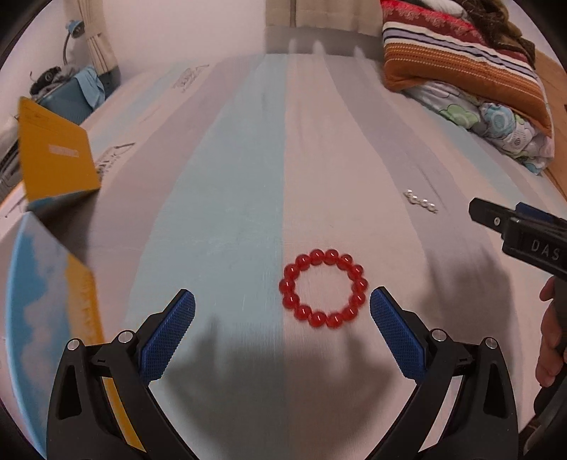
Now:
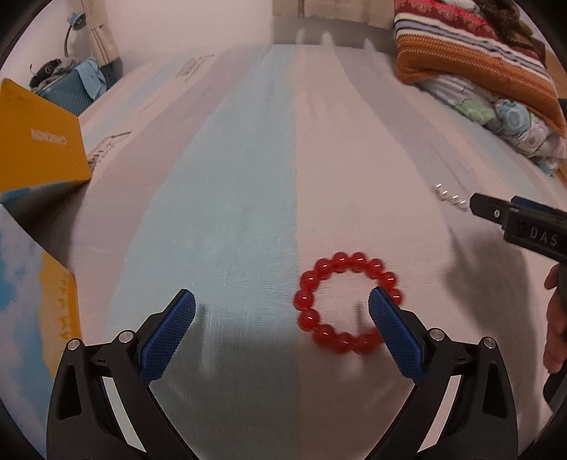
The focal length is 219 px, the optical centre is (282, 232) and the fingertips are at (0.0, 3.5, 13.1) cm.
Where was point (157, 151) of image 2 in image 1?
[162, 163]
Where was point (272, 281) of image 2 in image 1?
[263, 277]
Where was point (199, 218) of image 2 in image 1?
[203, 223]
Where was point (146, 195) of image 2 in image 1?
[155, 203]
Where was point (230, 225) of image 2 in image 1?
[228, 229]
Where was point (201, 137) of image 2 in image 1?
[201, 150]
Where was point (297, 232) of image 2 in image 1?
[282, 233]
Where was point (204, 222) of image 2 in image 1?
[207, 226]
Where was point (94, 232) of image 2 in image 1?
[108, 236]
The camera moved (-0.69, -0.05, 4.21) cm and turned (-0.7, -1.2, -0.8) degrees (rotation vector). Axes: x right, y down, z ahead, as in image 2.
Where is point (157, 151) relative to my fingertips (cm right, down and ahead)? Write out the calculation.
Match in image 1: (162, 163)
Lens distortion: too large to triangulate
Depth ≈ 25.8 cm
Right of the camera ≈ -17.6 cm
Down from the camera ≈ -11.5 cm
Offset = (right, down, depth) − fingertips = (-17.6, -11.5, 25.8) − (0.0, 3.5, 13.1) = (-17.6, -15.0, 12.7) cm
If I closed now, would that point be between the fingertips? no
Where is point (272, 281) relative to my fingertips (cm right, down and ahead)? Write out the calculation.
Match in image 1: (263, 277)
Lens distortion: small
Without the rotation = (263, 277) rotated by (0.7, 1.2, 0.8) degrees = (267, 274)
Disparity in y = 274 − 281 = -7 px, too small to triangulate
Depth ≈ 14.5 cm
Right of the camera = (x − centre x) × depth / focal length = (272 − 282) × 14.5 / 219 = -0.7 cm
Down from the camera = (y − centre y) × depth / focal length = (281 − 232) × 14.5 / 219 = 3.2 cm
Offset = (right, down, depth) − fingertips = (-0.7, 3.2, 14.5) − (0.0, 3.5, 13.1) = (-0.7, -0.3, 1.4) cm
If I closed now, would that point be between the fingertips? maybe
